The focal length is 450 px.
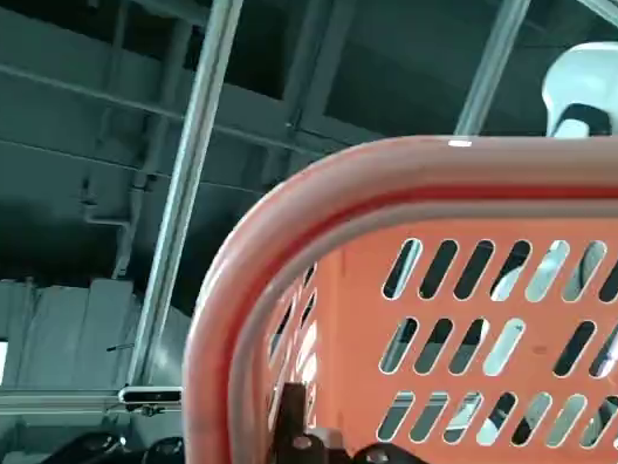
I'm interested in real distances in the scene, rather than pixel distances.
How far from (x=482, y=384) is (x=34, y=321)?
290.2 cm

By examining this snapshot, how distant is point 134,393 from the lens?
0.834 meters

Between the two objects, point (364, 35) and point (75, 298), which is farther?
point (364, 35)

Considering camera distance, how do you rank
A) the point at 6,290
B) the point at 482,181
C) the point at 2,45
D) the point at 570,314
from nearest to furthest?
the point at 482,181 → the point at 570,314 → the point at 2,45 → the point at 6,290

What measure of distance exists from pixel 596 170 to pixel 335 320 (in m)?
0.164

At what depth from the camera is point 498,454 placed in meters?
0.231

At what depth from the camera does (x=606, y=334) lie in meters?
0.237

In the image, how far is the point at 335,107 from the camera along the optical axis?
9.496 ft

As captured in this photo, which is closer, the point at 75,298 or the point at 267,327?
the point at 267,327

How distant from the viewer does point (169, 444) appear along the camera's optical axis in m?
0.102

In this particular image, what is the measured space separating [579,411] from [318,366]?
150 millimetres

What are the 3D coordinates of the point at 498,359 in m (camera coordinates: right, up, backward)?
(0.108, -0.073, -0.258)

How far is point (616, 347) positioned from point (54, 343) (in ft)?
9.819

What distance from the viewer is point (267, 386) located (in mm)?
93

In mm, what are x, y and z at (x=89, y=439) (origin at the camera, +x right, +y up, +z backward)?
(-50, -48, -102)

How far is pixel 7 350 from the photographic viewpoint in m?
2.562

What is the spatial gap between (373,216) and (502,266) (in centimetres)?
17.5

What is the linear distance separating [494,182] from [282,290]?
41 mm

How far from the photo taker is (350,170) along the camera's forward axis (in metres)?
0.079

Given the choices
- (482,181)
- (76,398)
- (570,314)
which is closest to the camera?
(482,181)

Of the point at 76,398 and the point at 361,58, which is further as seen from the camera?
the point at 361,58

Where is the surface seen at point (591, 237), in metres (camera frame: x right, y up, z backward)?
(0.131, -0.002, -0.209)

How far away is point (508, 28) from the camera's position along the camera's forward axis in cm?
101.2
